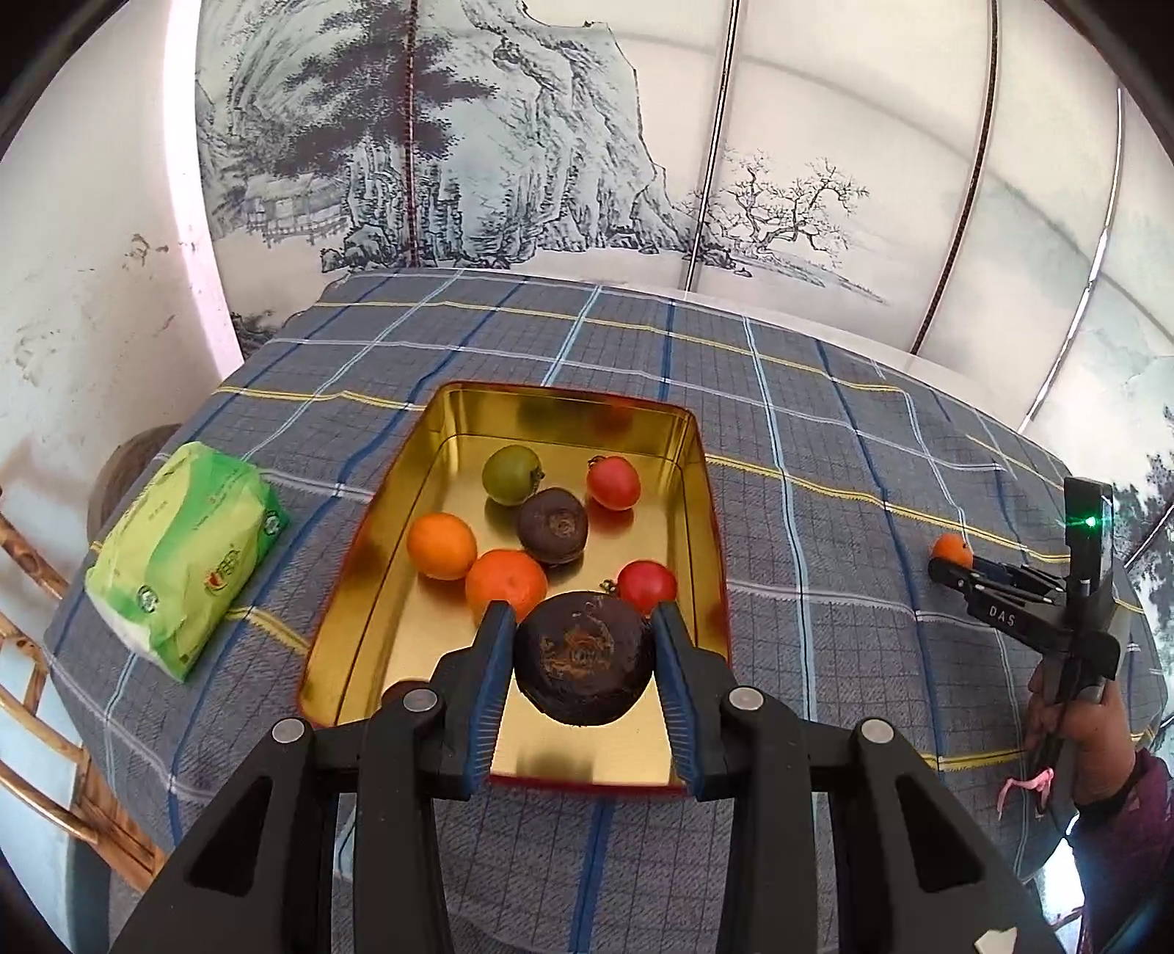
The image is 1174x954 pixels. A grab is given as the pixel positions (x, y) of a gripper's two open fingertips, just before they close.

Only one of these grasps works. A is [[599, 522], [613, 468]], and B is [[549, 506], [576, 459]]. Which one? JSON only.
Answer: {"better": "A", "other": "misses"}

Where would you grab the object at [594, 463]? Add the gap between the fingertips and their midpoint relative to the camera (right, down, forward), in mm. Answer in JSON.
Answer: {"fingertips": [[569, 481], [652, 506]], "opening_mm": 56, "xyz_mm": [17, -3, 292]}

